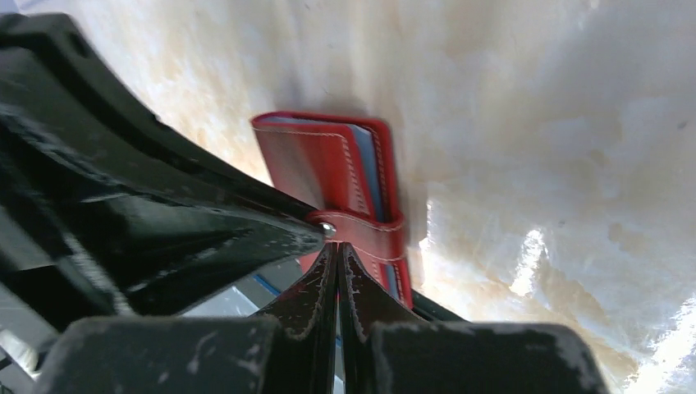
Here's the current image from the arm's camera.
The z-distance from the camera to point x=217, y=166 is 137 mm.
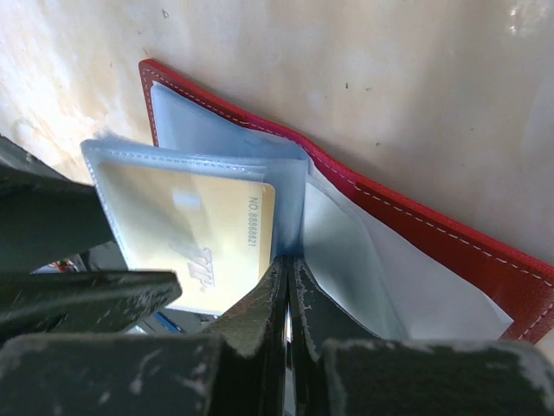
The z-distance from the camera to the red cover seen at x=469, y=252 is 94 mm.
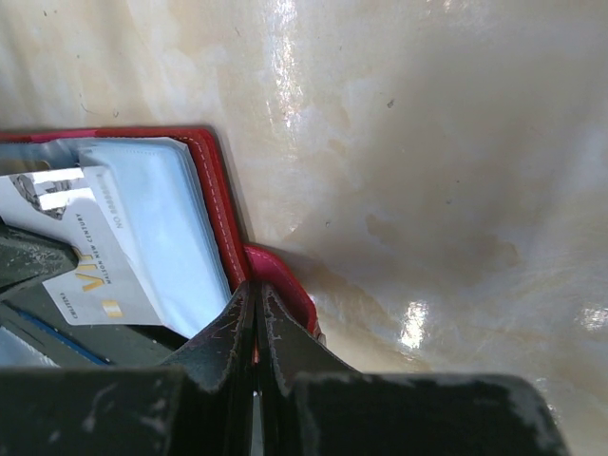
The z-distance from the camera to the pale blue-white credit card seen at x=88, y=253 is 170 mm.
